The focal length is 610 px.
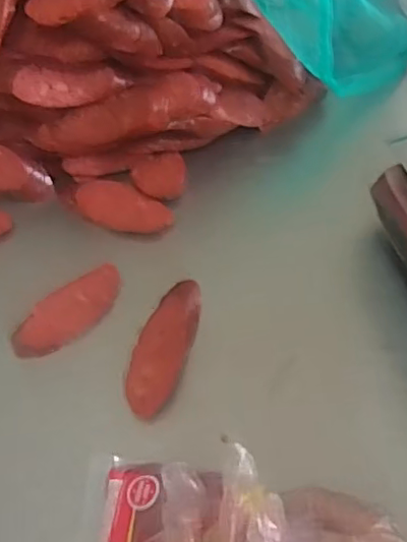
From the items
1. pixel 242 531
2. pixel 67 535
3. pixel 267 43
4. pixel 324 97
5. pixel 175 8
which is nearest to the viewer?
pixel 242 531

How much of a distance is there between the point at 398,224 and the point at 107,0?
0.892 feet

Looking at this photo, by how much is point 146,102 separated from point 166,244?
0.393ft

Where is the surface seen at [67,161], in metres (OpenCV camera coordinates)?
(-0.122, -0.099, 0.551)

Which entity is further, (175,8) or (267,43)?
(267,43)

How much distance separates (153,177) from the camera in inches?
21.46

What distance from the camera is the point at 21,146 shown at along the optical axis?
0.548 metres

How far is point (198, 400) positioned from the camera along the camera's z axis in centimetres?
45.2

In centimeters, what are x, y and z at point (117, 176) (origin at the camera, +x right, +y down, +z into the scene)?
(-7.8, -8.7, 56.1)

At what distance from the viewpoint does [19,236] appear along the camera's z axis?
53.6 cm

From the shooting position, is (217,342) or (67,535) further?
(217,342)

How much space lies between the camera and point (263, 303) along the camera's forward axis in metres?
0.492

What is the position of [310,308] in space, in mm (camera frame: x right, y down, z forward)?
(85, 29, 486)

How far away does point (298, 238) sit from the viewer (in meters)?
0.524

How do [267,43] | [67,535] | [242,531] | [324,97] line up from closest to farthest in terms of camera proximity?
[242,531] < [67,535] < [267,43] < [324,97]

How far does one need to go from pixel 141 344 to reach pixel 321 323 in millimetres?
138

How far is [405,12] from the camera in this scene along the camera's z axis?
0.593 m

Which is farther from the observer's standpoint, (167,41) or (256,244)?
(256,244)

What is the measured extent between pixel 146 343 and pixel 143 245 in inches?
3.52

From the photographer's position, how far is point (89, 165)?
0.553 m

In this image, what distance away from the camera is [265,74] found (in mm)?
538

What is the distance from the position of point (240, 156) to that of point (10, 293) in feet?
0.773

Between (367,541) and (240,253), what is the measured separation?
0.249 meters
